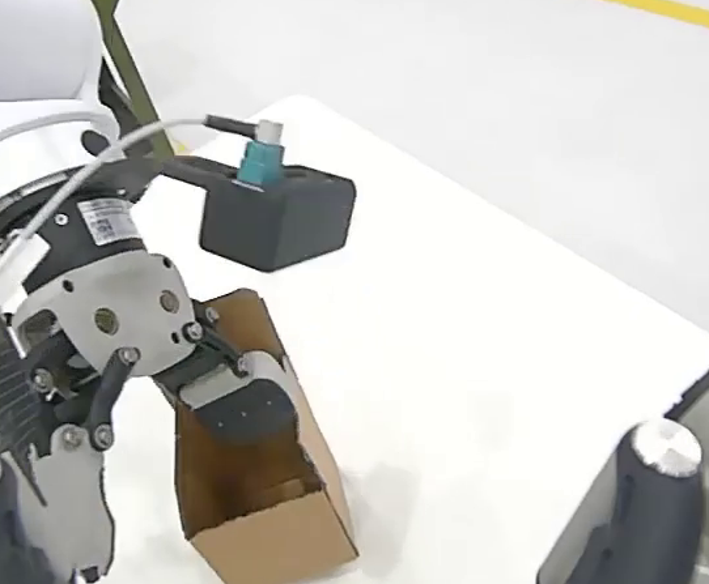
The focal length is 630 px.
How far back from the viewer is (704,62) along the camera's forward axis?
161.6 centimetres

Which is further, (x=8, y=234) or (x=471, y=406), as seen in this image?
(x=471, y=406)

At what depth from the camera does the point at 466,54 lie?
5.881 ft

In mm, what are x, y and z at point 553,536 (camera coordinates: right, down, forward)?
(120, 151, 391)

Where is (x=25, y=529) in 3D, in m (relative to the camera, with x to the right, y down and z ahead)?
(-0.040, 0.029, 0.075)

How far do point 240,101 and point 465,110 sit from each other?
662mm

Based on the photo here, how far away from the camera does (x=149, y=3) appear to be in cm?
231.8

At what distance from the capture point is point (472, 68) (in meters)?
1.74

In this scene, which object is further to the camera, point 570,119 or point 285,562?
point 570,119

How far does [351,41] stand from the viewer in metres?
1.92

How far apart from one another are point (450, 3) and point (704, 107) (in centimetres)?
88.0

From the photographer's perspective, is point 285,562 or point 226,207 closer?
point 226,207

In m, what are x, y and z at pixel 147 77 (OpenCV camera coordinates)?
(-0.694, -0.703, 1.982)

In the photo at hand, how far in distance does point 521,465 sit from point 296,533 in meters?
0.16

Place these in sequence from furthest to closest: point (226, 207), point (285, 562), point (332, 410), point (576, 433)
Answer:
point (332, 410), point (576, 433), point (285, 562), point (226, 207)

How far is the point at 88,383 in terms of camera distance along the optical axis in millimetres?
247

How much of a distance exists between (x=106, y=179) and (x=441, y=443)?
0.960 ft

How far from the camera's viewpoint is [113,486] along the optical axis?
47.4 centimetres

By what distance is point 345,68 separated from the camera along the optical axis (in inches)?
72.34

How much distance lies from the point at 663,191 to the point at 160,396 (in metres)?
1.23

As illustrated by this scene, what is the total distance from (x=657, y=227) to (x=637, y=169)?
0.19m

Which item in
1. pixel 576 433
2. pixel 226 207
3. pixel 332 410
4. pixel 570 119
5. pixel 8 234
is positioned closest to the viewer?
pixel 226 207

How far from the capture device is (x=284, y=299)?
0.55 metres
